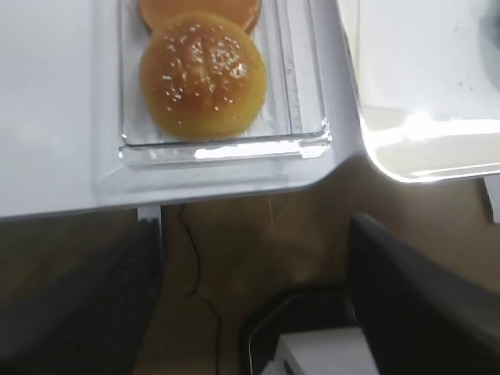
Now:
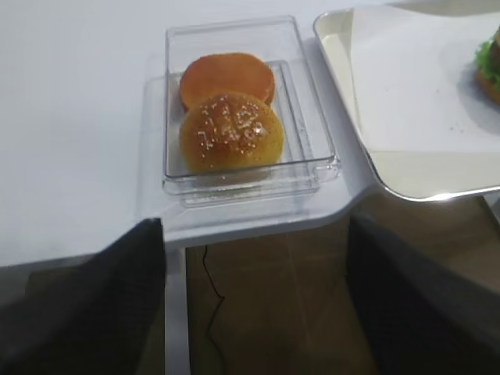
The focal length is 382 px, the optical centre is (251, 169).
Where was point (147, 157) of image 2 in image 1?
[99, 90]
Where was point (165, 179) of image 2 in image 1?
[122, 145]
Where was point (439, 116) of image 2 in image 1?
[451, 64]
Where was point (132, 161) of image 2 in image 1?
[80, 94]
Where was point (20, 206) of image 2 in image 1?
out of view
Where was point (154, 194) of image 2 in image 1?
[109, 142]
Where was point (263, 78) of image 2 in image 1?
out of view
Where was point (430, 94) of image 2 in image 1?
[446, 33]
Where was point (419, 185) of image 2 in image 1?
[413, 153]
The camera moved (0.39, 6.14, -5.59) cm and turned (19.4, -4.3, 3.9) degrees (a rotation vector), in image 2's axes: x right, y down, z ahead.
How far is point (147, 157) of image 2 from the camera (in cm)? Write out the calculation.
Same point in image 1: (99, 90)
Lens distortion: small
Corrected for the turn = (99, 90) rotated by (-19.4, 4.3, -3.9) degrees = (132, 230)
Parallax in y = 230 − 157 = 73 px
Pixels from centre = 230 − 169 = 61 px
Depth = (focal length × move down − pixels from centre × move ahead) ÷ parallax = (382 × 6.14 − 61 × (-5.59)) ÷ 73 = (2345.48 − (-340.99)) ÷ 73 = 2686.47 ÷ 73 = 36.8 cm
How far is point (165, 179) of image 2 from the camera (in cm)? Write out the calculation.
Same point in image 1: (122, 145)
Lens distortion: small
Corrected for the turn = (122, 145) rotated by (-19.4, 4.3, -3.9) degrees = (152, 284)
Parallax in y = 284 − 179 = 105 px
Pixels from centre = 284 − 169 = 115 px
Depth = (focal length × move down − pixels from centre × move ahead) ÷ parallax = (382 × 6.14 − 115 × (-5.59)) ÷ 105 = (2345.48 − (-642.85)) ÷ 105 = 2988.33 ÷ 105 = 28.5 cm
